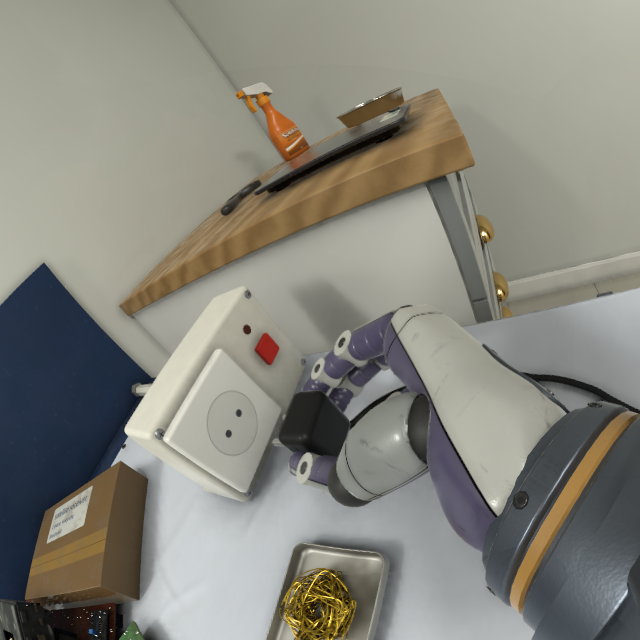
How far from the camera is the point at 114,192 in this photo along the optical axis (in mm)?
554

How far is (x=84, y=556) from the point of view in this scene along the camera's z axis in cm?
20.6

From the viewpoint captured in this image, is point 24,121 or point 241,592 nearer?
point 241,592

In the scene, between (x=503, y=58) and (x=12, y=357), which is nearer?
(x=12, y=357)

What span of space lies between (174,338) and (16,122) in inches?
22.72

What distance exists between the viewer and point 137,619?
0.174 meters

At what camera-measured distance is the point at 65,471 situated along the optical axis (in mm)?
375

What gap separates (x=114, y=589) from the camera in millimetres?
179

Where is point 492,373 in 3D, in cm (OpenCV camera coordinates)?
(4.9, 1.5, 8.3)

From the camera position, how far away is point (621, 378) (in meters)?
0.143

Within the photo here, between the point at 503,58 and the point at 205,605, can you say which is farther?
the point at 503,58

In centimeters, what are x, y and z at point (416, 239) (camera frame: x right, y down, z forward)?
(9.2, -7.7, 29.4)

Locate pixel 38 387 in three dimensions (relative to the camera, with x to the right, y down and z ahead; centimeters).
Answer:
(-44.9, 10.8, 37.4)

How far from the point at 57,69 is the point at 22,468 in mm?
825

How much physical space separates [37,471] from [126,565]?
285 millimetres

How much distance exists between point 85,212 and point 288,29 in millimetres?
841

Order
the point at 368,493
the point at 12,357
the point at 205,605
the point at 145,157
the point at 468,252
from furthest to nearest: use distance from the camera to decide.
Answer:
the point at 145,157 > the point at 12,357 > the point at 468,252 > the point at 205,605 > the point at 368,493

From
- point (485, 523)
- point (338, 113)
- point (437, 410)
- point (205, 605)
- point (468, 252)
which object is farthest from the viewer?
point (338, 113)

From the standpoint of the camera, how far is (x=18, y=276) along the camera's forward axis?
377 millimetres

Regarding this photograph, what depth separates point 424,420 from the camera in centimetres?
9.0

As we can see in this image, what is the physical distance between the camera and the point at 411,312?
0.129m

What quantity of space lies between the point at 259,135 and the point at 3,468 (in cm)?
117.1

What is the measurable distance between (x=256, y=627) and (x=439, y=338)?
22.1 cm
